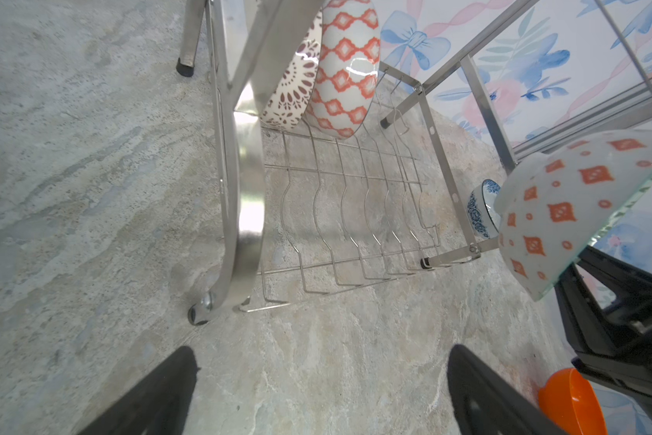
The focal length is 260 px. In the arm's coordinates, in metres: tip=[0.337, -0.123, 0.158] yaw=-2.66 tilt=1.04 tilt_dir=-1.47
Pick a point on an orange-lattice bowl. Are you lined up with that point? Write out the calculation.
Orange-lattice bowl: pixel (344, 67)
Spot straight below the gripper: (218, 355)
Offset right in the picture ≈ 0.030 m
Offset up in the picture ≈ 0.185 m
Picture right, in the arm's axes = (cos(yaw), sin(yaw)) = (cos(-2.66), sin(-2.66)) = (-0.886, -0.463)
Picture up, in the arm's axes = (-sin(yaw), cos(yaw)) = (0.463, -0.886)
Move = offset right × picture right + offset up × picture up = 0.030 × (-0.886, -0.463) + 0.185 × (0.463, -0.886) = (0.059, -0.178) m
New position = tip + move = (0.337, -0.123) + (0.059, -0.178) = (0.396, -0.301) m
Distance to move = √(0.059² + (-0.178)²) = 0.188 m
Lined up (within 0.02 m)? 0.188 ≥ 0.02, so no
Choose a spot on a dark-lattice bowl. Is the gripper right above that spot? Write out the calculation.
Dark-lattice bowl: pixel (293, 88)
Spot straight below the gripper: (218, 355)
Offset right in the picture ≈ -0.003 m
Offset up in the picture ≈ 0.158 m
Picture right, in the arm's axes = (cos(yaw), sin(yaw)) = (cos(-2.66), sin(-2.66)) = (-0.886, -0.463)
Picture up, in the arm's axes = (-sin(yaw), cos(yaw)) = (0.463, -0.886)
Move = offset right × picture right + offset up × picture up = -0.003 × (-0.886, -0.463) + 0.158 × (0.463, -0.886) = (0.076, -0.139) m
New position = tip + move = (0.337, -0.123) + (0.076, -0.139) = (0.413, -0.262) m
Distance to move = √(0.076² + (-0.139)²) = 0.158 m
Lined up (within 0.02 m)? 0.158 ≥ 0.02, so no
